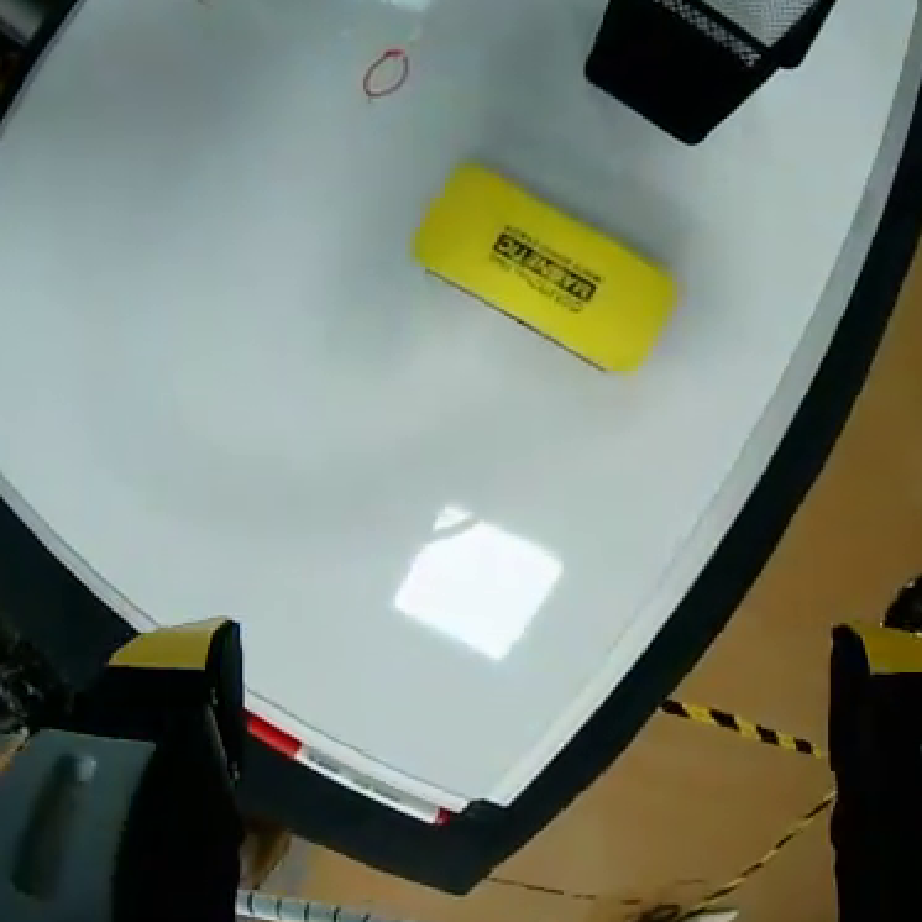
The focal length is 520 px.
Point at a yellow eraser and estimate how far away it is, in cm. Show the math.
Pixel: (493, 241)
Edges: (434, 205), (657, 332)
Size in pixels = √((657 - 434)² + (332 - 205)²) = 257 px
Physical size ≈ 10.9 cm
Depth = focal length × physical size / size in pixels = 520 × 10.9 / 257 = 22.1 cm
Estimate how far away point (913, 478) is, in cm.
114.0
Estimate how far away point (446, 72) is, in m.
0.223
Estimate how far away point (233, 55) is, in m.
0.210
